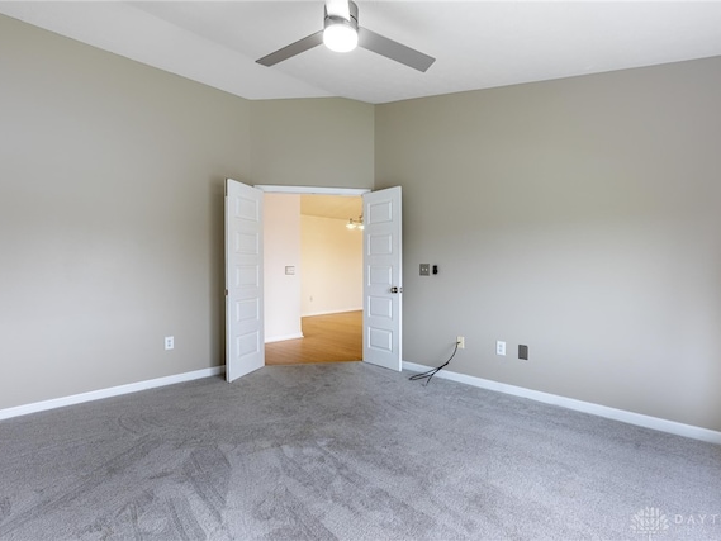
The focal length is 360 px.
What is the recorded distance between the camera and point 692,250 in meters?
2.52

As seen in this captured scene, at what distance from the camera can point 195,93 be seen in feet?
12.3

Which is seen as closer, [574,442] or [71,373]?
[574,442]

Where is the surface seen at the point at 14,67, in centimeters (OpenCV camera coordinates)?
(-268, -157, 283)

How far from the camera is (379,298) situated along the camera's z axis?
4.18 metres

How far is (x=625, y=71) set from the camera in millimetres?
2745

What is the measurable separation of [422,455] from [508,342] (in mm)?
1538

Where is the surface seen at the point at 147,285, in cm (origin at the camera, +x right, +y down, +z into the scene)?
(-204, 15, 347)

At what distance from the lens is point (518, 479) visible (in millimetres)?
2024

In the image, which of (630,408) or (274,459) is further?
(630,408)

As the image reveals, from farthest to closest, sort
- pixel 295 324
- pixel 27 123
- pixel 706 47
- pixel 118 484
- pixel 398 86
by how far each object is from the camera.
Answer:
pixel 295 324, pixel 398 86, pixel 27 123, pixel 706 47, pixel 118 484

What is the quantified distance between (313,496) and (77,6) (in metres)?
3.76

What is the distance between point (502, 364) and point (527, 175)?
1.76 meters

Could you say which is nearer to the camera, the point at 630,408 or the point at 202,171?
the point at 630,408

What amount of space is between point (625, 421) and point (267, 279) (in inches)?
187

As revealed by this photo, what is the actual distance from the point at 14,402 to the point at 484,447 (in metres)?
3.58

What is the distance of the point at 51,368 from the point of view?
3.01m

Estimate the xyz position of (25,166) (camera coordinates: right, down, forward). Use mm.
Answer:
(-2634, -819, 2871)

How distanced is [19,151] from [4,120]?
23 cm

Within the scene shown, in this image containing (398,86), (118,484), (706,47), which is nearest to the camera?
(118,484)

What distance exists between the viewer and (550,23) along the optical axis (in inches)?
94.1

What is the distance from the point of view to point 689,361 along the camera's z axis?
2.55m

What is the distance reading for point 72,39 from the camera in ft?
10.0
